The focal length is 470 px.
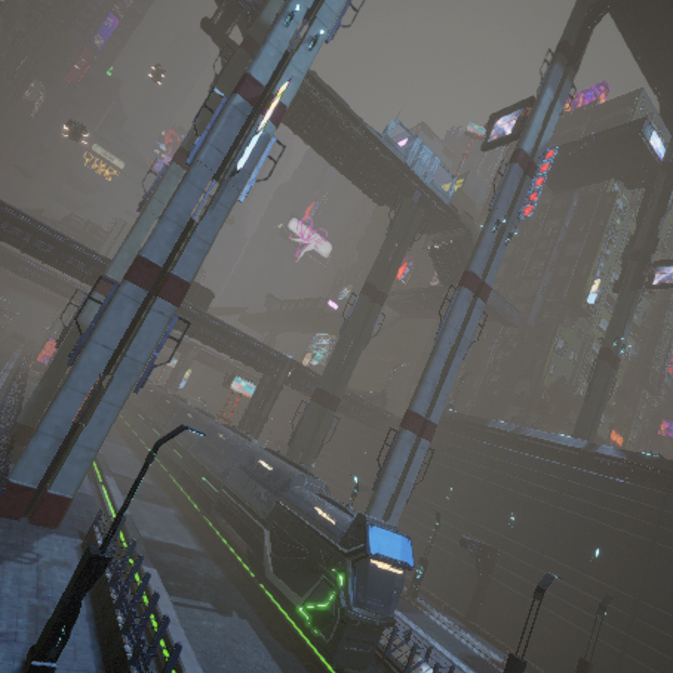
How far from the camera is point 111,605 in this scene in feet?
40.7

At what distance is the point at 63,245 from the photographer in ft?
108

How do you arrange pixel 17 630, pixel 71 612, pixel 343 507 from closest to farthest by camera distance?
pixel 71 612
pixel 17 630
pixel 343 507

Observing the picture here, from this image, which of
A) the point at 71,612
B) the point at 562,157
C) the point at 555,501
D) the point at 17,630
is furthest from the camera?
the point at 562,157

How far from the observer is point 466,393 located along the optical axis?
185 feet

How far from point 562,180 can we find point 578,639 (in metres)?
41.8

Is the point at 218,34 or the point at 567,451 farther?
the point at 218,34

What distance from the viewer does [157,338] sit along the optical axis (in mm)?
18907

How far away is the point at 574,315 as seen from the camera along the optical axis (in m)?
52.2

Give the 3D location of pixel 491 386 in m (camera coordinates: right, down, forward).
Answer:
(17.49, 5.65, 52.10)

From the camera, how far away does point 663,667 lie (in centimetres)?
2216

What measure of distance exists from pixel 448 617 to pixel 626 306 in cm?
2704

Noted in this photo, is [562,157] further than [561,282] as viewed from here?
No

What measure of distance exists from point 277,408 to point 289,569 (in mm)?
47944

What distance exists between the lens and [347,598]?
16990 mm

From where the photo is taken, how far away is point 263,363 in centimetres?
4088

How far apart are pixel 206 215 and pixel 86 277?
61.1ft

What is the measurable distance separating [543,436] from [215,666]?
2725 cm

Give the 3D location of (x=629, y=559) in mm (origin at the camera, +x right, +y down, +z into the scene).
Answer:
(16700, 12722, 25680)

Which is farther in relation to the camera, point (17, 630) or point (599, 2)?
point (599, 2)

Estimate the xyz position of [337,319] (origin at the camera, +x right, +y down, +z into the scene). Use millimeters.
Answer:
(321, -2317, 68517)

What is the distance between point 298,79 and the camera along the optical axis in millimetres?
21671

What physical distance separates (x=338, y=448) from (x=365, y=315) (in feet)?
67.7
